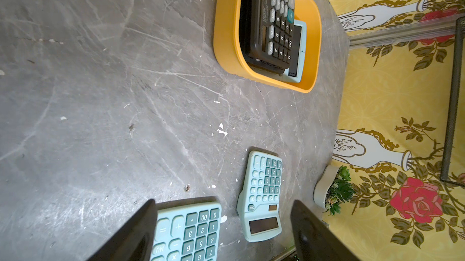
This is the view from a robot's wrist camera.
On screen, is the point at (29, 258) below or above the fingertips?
Below

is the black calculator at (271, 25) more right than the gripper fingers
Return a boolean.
True

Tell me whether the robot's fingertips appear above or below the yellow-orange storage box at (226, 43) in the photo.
Below

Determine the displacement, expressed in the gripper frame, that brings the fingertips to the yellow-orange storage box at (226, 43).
0.7 cm to the right / 6.3 cm up / 17.4 cm forward

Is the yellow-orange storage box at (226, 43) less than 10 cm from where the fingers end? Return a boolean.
False

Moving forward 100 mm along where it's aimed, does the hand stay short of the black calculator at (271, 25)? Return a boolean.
True

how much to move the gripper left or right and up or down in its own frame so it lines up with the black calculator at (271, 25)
7.1 cm to the right / 8.2 cm up

